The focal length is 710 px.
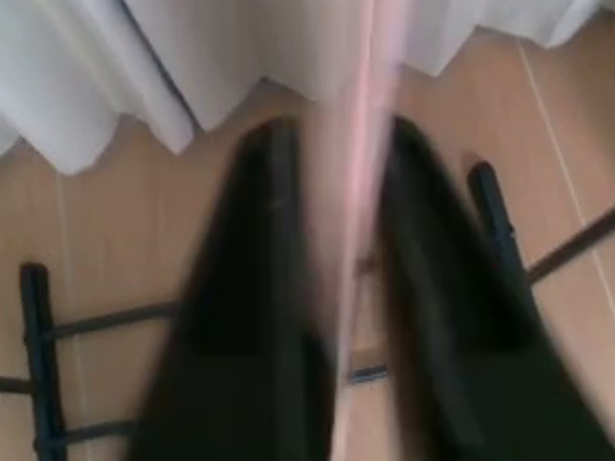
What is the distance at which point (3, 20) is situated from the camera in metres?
0.802

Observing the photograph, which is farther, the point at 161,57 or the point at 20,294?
the point at 20,294

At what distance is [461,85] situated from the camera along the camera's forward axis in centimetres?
119.9

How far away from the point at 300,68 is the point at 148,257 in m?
0.392

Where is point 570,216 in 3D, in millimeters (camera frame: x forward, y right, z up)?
(1138, 412, 25)

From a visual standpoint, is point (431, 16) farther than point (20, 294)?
No

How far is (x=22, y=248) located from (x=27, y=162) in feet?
0.504

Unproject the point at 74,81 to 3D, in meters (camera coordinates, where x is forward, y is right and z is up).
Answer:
(0.992, -0.332, 0.214)

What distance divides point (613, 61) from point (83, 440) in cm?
104.7

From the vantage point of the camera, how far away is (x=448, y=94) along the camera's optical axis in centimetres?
119.7

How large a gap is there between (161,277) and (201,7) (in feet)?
1.513

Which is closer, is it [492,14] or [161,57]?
[161,57]

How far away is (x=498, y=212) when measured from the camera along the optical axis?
43.90 inches

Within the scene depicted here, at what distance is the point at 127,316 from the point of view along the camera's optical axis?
3.692 ft

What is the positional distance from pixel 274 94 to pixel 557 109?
0.469 metres

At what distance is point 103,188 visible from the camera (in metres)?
1.193

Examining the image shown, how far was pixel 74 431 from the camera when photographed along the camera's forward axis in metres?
1.096

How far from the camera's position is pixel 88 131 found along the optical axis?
1.108 m

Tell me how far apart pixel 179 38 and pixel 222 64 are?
0.148 m

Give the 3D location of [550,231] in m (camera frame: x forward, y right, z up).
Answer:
(1.135, 0.380, 0.001)

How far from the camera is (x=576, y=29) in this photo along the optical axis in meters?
1.163
